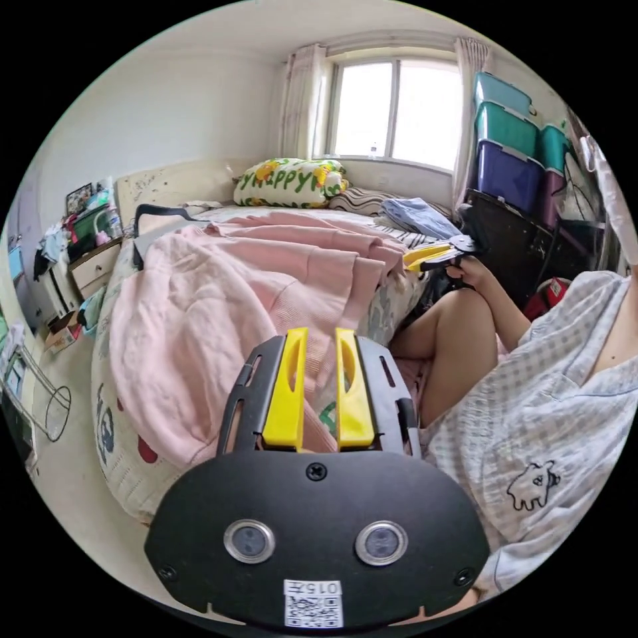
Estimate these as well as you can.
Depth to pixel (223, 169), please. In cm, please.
162.1 cm
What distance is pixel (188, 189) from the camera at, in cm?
144.0 cm
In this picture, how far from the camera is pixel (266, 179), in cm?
141.9 cm
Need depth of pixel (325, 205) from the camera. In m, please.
1.547 m
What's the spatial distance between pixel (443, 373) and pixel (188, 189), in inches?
104.2 in
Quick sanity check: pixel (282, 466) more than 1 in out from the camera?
yes
